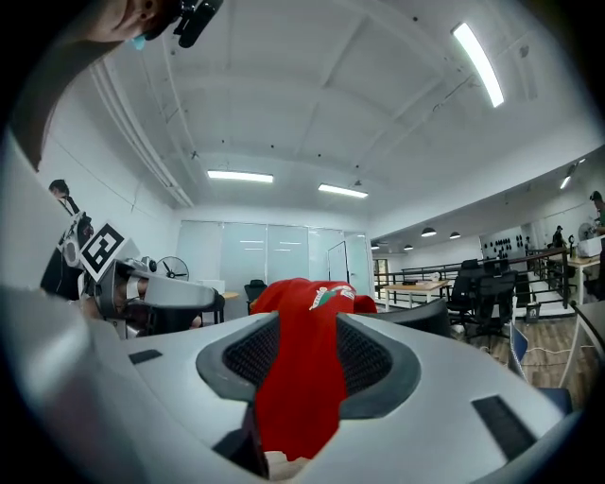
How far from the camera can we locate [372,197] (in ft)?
15.121

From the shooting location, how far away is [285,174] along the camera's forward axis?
3.510 meters

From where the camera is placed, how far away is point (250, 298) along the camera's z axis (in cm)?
290.5

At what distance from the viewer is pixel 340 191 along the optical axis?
10.140 feet

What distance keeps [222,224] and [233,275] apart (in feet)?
4.406

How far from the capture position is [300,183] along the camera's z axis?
393.3cm

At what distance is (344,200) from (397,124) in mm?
2852

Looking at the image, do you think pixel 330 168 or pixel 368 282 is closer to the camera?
pixel 330 168

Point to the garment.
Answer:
(298, 379)

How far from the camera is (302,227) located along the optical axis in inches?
160.10

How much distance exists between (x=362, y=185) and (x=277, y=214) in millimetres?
2701

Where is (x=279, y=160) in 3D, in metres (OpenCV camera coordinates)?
(-0.581, -1.922, 2.998)

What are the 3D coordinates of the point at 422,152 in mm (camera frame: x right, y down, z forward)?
(2979, -2297, 2628)

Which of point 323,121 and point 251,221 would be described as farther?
point 251,221

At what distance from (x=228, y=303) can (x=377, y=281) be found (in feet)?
23.000

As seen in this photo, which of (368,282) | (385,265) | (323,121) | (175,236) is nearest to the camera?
(323,121)

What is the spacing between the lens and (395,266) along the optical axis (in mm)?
7128

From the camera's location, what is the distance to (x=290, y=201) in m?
4.100
